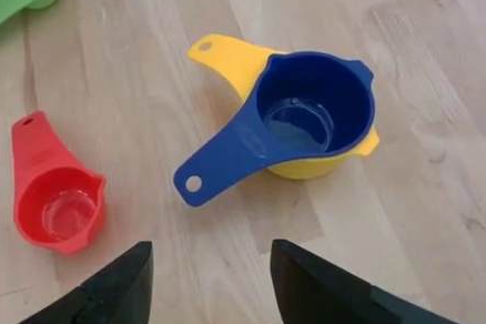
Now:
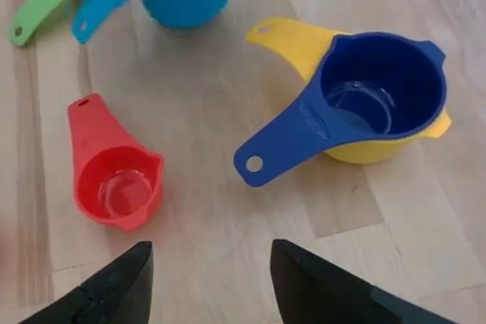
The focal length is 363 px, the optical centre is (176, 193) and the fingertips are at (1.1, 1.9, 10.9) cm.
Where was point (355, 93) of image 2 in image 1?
[294, 110]
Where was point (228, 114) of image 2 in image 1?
[172, 132]
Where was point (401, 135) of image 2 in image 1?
[334, 152]
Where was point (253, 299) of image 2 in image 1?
[197, 317]
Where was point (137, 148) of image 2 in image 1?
[79, 168]
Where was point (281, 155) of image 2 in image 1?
[219, 175]
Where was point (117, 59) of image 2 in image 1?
[63, 75]
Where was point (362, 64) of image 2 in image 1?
[298, 83]
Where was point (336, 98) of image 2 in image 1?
[277, 114]
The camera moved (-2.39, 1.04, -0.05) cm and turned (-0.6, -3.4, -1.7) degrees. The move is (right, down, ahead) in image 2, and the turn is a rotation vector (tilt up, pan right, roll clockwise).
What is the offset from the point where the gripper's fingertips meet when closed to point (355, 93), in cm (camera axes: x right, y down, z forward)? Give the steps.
Same point in image 1: (294, 110)
Lens distortion: small
Corrected for the turn = (294, 110) rotated by (0.6, 3.4, 1.7) degrees = (321, 108)
Parallax in x = 321 - 355 = -34 px
Pixels from centre = 321 - 176 = 145 px
Depth = (focal length * move right - pixels from centre * move ahead) / parallax = (363 * (-2.39) - 145 * (-0.05)) / (-34) = (-867.57 - (-7.25)) / (-34) = -860.32 / (-34) = 25.3 cm
Right of the camera = (x - centre x) * depth / focal length = (355 - 176) * 25.3 / 363 = 12.5 cm
Down from the camera = (y - centre y) * depth / focal length = (93 - 193) * 25.3 / 363 = -7.0 cm
From the fingertips = (right, down, depth) - fingertips = (12.5, -7.0, 25.3) - (1.1, 1.9, 10.9) = (11.4, -8.9, 14.4) cm
Between the fingers? no
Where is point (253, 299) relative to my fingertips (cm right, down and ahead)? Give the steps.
Same point in image 1: (197, 317)
Lens distortion: small
Corrected for the turn = (197, 317) rotated by (0.6, 3.4, 1.7) degrees = (215, 314)
Parallax in x = 215 - 253 = -38 px
Pixels from centre = 215 - 176 = 39 px
Depth = (focal length * move right - pixels from centre * move ahead) / parallax = (363 * (-2.39) - 39 * (-0.05)) / (-38) = (-867.57 - (-1.95)) / (-38) = -865.62 / (-38) = 22.8 cm
Right of the camera = (x - centre x) * depth / focal length = (253 - 176) * 22.8 / 363 = 4.8 cm
Down from the camera = (y - centre y) * depth / focal length = (299 - 193) * 22.8 / 363 = 6.7 cm
From the fingertips = (right, down, depth) - fingertips = (4.8, 6.7, 22.8) - (1.1, 1.9, 10.9) = (3.7, 4.8, 11.9) cm
Between the fingers? no
